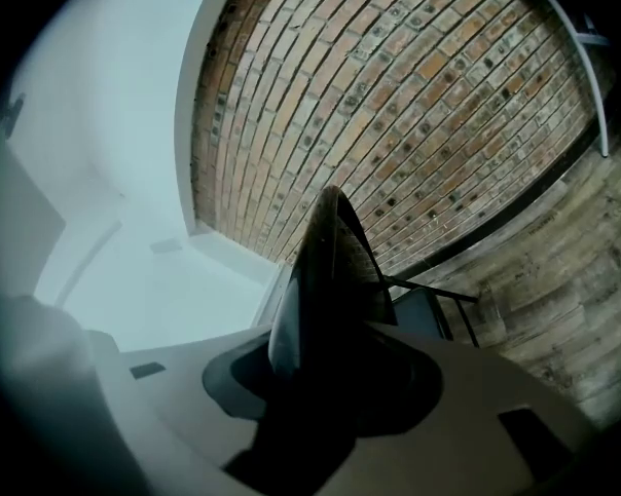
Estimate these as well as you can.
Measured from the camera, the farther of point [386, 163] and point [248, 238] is point [248, 238].
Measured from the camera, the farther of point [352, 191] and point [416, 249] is point [416, 249].
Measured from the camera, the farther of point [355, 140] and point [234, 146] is point [234, 146].
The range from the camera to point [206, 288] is 92 cm.
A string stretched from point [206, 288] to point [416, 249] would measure 129 cm.
